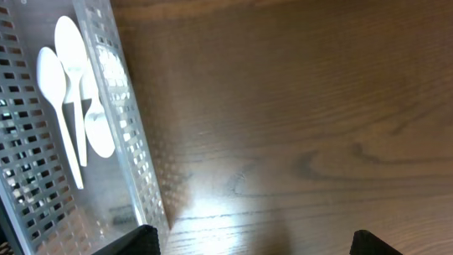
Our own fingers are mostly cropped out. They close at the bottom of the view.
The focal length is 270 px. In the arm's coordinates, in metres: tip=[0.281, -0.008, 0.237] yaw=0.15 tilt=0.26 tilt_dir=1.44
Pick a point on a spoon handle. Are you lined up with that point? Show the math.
Spoon handle: pixel (74, 95)
Going straight down, the gripper lands at: (239, 140)
Offset right in the picture ≈ -0.193 m
Offset up in the picture ≈ 0.056 m
Picture right, in the arm's axes = (cos(yaw), sin(yaw)) = (cos(0.15), sin(0.15)) = (0.989, 0.149)
Picture up, in the arm's axes = (-sin(yaw), cos(yaw)) = (-0.149, 0.989)
Move = offset right × picture right + offset up × picture up = -0.193 × (0.989, 0.149) + 0.056 × (-0.149, 0.989) = (-0.199, 0.027) m
Goal = tip + move = (0.281, -0.008) + (-0.199, 0.027) = (0.082, 0.019) m
Length of the move = √((-0.199)² + 0.027²) = 0.201 m
Lined up (within 0.02 m)? 0.201 ≥ 0.02, so no
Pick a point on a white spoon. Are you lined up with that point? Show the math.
White spoon: pixel (51, 76)
Going straight down, the gripper lands at: (239, 140)
Offset right in the picture ≈ -0.213 m
Offset up in the picture ≈ 0.077 m
Picture right, in the arm's axes = (cos(yaw), sin(yaw)) = (cos(0.15), sin(0.15)) = (0.989, 0.149)
Picture up, in the arm's axes = (-sin(yaw), cos(yaw)) = (-0.149, 0.989)
Move = offset right × picture right + offset up × picture up = -0.213 × (0.989, 0.149) + 0.077 × (-0.149, 0.989) = (-0.222, 0.044) m
Goal = tip + move = (0.281, -0.008) + (-0.222, 0.044) = (0.059, 0.036) m
Length of the move = √((-0.222)² + 0.044²) = 0.226 m
Lined up (within 0.02 m)? 0.226 ≥ 0.02, so no
